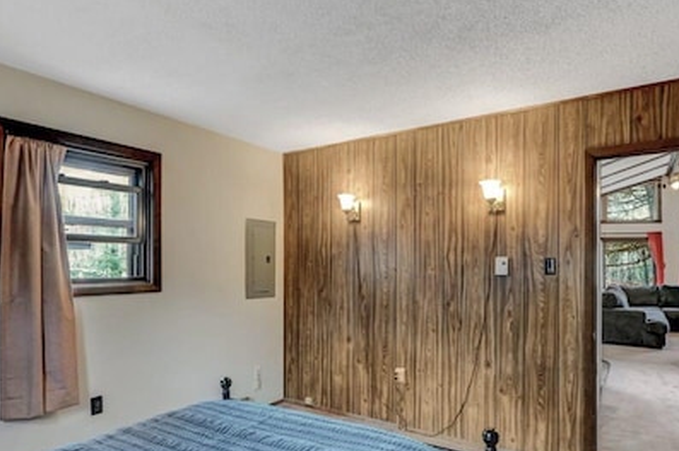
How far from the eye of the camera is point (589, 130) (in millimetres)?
3138

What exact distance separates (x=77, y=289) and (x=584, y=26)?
3137 millimetres

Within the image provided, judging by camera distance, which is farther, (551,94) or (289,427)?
(551,94)

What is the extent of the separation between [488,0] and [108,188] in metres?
2.57

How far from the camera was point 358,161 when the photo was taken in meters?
4.17

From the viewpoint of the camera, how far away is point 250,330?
4145 mm

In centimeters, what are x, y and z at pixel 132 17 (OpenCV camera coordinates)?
(-93, -93, 222)

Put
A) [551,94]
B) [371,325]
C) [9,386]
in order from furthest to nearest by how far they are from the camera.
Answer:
1. [371,325]
2. [551,94]
3. [9,386]

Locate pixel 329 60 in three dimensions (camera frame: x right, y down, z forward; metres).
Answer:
(-0.05, -0.89, 2.65)

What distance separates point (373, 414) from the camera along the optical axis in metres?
3.89

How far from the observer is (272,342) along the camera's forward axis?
438 centimetres

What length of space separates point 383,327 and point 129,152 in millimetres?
2327

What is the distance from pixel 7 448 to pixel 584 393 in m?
3.46

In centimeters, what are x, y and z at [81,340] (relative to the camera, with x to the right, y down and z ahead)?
(-162, 73, 293)

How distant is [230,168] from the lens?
13.4 feet

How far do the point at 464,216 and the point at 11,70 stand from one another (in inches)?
119

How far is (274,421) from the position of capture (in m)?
1.95

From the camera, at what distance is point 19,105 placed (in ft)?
9.03

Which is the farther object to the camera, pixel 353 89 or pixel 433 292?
pixel 433 292

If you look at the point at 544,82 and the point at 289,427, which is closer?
the point at 289,427

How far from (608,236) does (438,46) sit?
10498mm

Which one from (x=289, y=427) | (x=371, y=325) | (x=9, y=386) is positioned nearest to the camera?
(x=289, y=427)

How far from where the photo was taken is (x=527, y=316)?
326cm
